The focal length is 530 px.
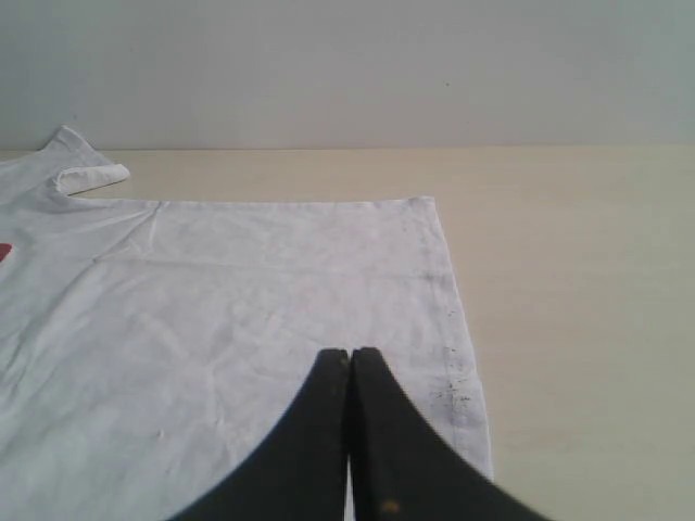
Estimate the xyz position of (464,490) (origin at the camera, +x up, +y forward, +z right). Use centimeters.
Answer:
(-3.1, 6.7, 1.5)

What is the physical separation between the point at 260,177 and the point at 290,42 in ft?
0.486

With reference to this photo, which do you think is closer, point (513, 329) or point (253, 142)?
point (513, 329)

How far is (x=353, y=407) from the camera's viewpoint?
3.85 inches

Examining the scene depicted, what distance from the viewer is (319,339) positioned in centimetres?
37.9

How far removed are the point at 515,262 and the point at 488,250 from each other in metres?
0.026

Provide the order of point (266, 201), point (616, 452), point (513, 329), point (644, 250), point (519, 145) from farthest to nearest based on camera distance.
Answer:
point (519, 145)
point (266, 201)
point (644, 250)
point (513, 329)
point (616, 452)

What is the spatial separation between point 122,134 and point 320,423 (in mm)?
651

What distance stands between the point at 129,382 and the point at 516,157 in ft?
1.538

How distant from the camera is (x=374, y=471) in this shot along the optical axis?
7.2cm

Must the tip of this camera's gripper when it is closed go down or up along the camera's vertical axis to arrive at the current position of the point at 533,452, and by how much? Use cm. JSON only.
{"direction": "down", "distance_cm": 8.4}

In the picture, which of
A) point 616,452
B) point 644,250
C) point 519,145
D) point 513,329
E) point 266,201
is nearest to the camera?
point 616,452

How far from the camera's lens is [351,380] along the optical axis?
0.100m

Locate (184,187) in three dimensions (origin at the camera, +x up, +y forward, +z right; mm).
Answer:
(59, 581, -175)

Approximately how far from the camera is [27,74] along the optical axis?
614 mm

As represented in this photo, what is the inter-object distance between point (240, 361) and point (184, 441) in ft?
0.213

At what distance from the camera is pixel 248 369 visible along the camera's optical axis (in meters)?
0.358

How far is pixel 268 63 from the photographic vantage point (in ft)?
1.947

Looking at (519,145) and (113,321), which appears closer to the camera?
(113,321)

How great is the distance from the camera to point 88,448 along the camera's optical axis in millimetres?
310

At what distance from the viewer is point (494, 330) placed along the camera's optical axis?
383mm

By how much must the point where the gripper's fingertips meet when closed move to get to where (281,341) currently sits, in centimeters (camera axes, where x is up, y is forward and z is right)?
(-3.7, 25.9, -4.7)

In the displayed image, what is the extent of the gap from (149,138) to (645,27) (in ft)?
1.852

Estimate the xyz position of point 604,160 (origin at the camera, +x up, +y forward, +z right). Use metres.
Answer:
(0.092, 0.605, 0.290)

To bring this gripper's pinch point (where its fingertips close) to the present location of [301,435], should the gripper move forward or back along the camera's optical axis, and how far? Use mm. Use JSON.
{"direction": "back", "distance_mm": 39}

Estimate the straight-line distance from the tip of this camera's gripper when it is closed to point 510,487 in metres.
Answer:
0.208

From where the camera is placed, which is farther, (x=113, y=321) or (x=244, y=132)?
(x=244, y=132)
